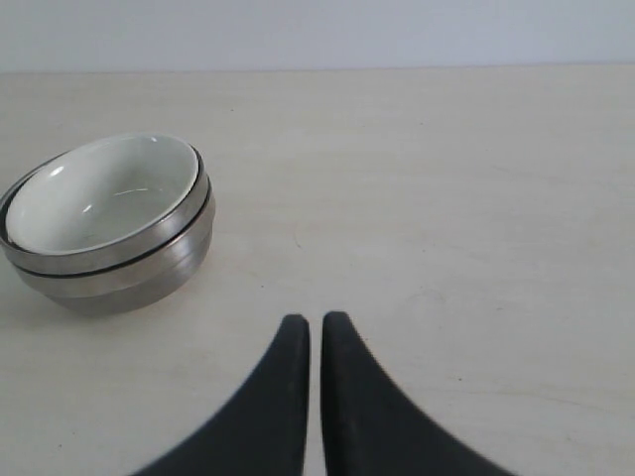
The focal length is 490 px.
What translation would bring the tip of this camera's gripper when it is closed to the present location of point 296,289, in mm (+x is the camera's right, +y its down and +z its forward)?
(-14, 19, 234)

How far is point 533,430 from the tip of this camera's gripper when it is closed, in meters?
0.20

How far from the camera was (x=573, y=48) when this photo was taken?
0.59 m

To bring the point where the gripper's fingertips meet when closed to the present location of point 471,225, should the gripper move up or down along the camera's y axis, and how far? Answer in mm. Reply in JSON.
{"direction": "up", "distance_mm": 26}

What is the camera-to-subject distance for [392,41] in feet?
2.04

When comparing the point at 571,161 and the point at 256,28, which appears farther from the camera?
the point at 256,28

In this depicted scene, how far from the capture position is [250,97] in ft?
2.02

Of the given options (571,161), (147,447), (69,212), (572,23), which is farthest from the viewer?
(572,23)

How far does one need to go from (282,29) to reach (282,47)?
2.3cm

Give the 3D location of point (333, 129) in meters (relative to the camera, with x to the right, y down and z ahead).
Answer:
(0.020, -0.097, 0.533)

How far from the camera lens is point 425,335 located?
312mm

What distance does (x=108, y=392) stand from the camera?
301 millimetres

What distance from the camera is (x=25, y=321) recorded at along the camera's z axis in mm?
352

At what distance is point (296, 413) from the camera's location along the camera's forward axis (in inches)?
2.95

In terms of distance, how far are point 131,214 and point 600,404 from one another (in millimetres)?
331

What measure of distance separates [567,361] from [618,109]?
0.34 meters

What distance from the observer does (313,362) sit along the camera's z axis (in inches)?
3.93

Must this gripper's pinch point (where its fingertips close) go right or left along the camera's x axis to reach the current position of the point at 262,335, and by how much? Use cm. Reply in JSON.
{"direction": "left", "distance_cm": 3.5}

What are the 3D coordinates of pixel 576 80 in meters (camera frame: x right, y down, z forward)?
(0.302, -0.159, 0.571)

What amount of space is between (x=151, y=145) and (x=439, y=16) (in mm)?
397

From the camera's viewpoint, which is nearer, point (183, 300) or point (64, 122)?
point (183, 300)

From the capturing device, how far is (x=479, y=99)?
0.55 m

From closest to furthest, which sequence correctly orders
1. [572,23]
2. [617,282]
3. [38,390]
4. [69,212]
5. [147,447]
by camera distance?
1. [147,447]
2. [38,390]
3. [617,282]
4. [69,212]
5. [572,23]

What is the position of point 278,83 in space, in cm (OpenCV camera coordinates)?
(-4.9, -17.6, 64.1)

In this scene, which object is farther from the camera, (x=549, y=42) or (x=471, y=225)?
(x=549, y=42)

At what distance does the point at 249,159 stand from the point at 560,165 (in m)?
0.29

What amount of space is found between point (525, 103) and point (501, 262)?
0.26 m
